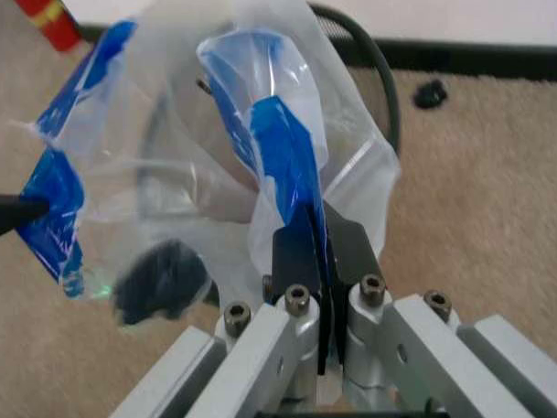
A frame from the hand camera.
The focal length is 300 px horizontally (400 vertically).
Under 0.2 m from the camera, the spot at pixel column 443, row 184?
no

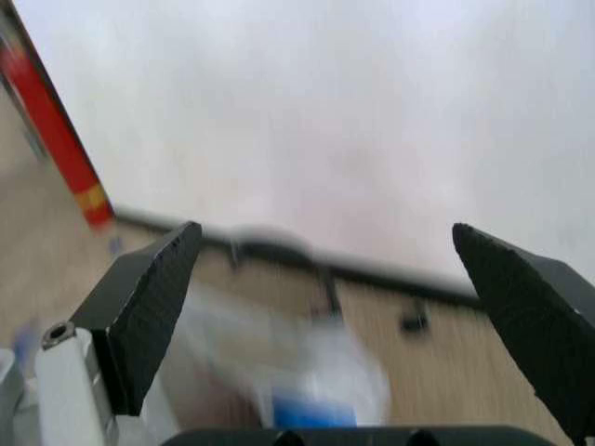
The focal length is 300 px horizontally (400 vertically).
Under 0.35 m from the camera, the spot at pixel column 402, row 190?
no

